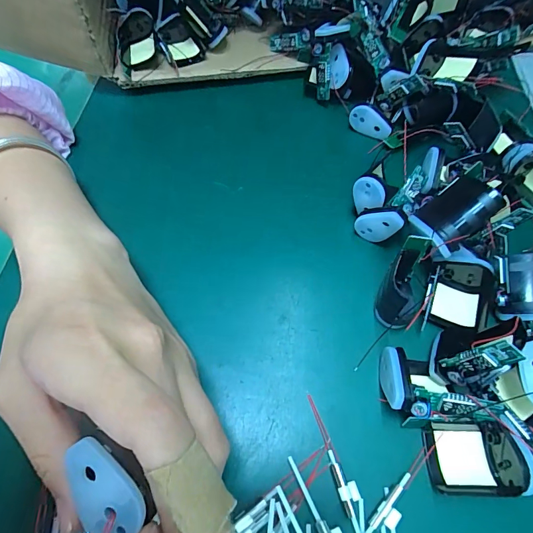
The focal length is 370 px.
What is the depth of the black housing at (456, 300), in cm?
22.7
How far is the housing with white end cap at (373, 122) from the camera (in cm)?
30.4
